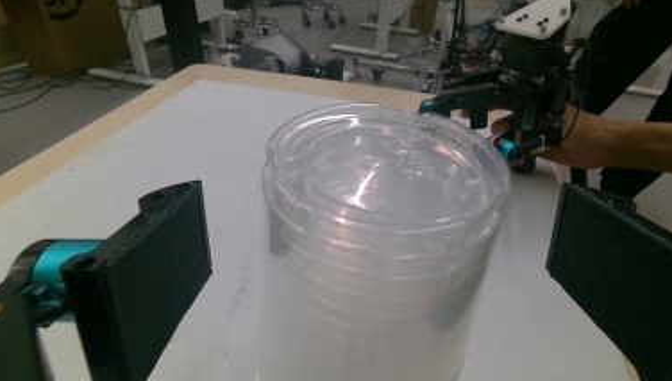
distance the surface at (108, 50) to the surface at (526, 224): 250.9 centimeters
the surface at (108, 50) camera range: 221.9 centimeters
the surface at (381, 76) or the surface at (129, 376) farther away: the surface at (381, 76)
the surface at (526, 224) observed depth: 36.2 centimeters
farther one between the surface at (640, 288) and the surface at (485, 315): the surface at (485, 315)
